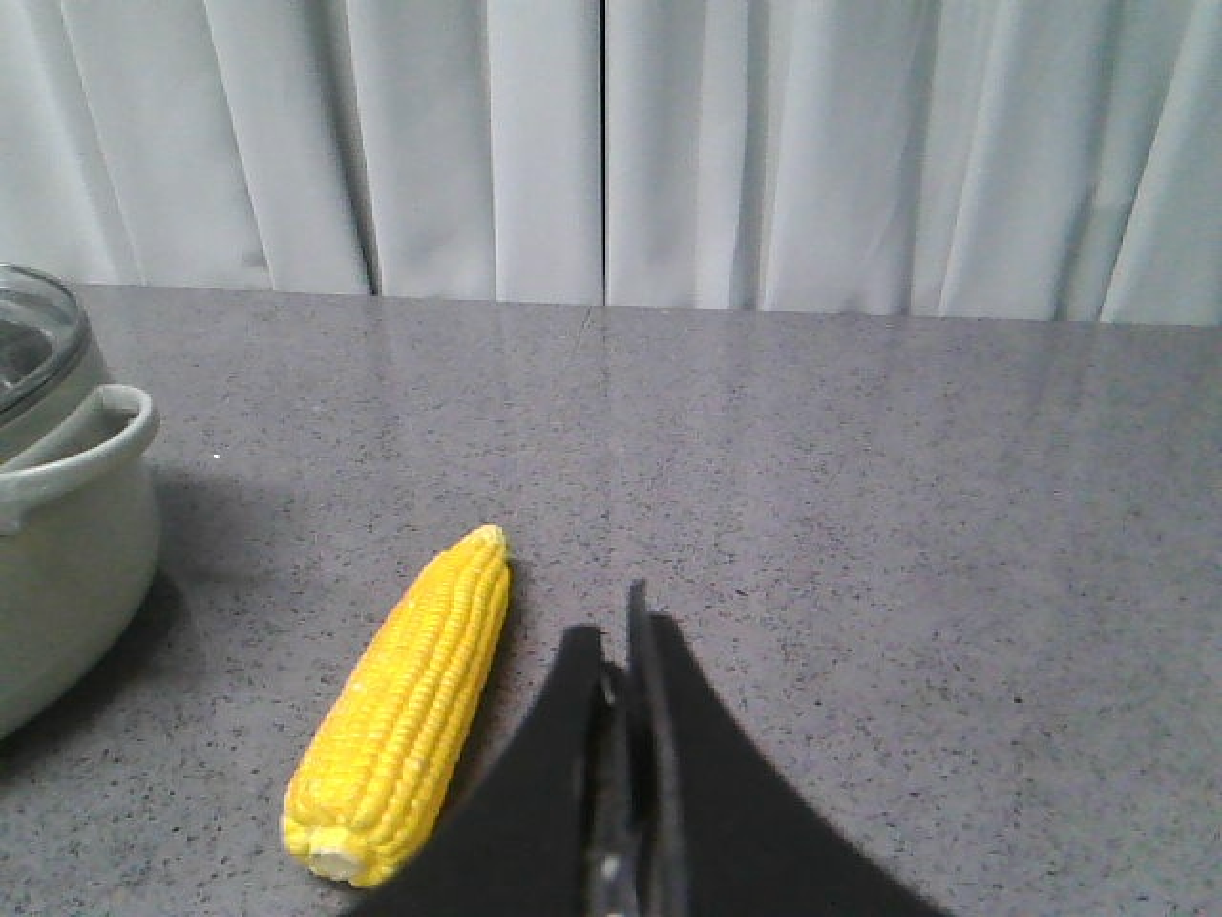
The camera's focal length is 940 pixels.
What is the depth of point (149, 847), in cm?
33.9
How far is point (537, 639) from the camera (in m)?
0.431
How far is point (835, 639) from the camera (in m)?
0.427
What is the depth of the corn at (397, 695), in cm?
34.9
